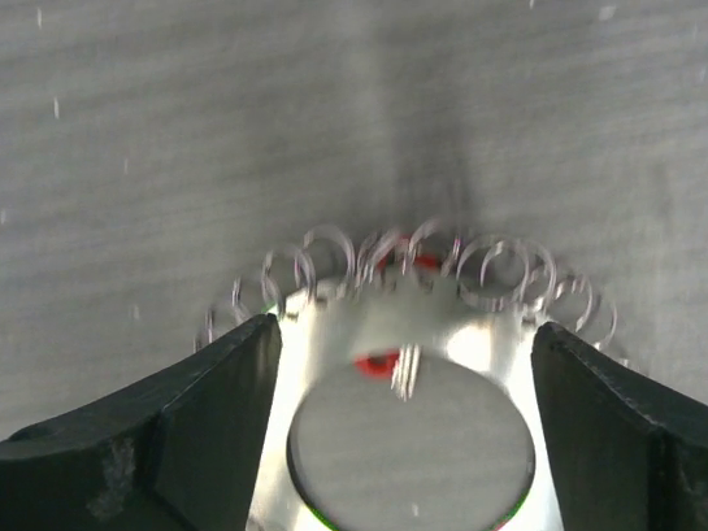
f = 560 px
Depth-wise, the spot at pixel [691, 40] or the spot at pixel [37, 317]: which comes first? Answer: The spot at pixel [691, 40].
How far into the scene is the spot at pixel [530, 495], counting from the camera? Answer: 19.3 cm.
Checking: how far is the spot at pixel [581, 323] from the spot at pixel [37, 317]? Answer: 18.7 cm.
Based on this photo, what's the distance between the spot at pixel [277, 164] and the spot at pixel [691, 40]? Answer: 12.8 cm.
